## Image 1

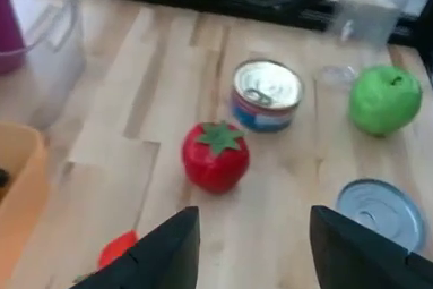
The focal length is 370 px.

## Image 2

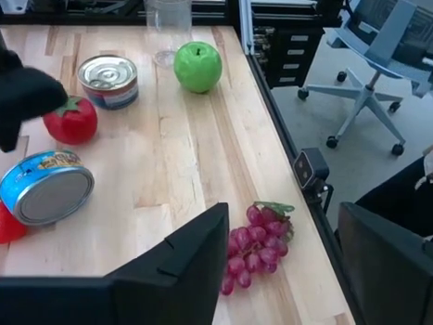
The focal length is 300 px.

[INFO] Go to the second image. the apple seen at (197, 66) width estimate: 0.078 m
